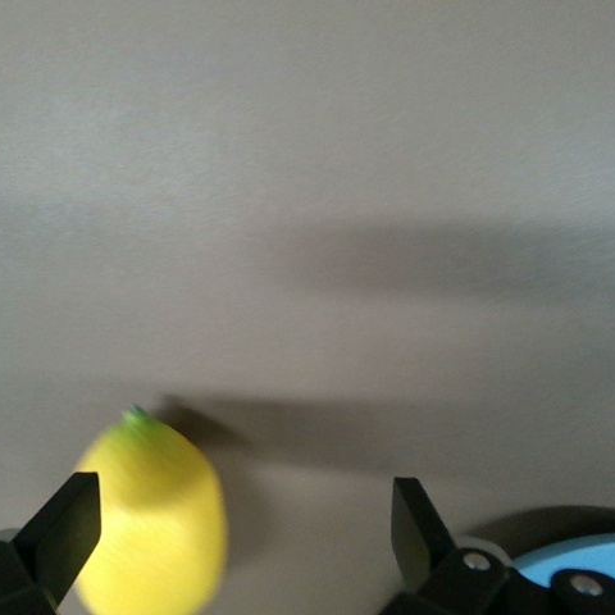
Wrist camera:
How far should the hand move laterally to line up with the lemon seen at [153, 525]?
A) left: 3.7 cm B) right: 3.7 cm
A
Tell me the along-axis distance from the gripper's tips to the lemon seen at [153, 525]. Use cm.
2.0 cm
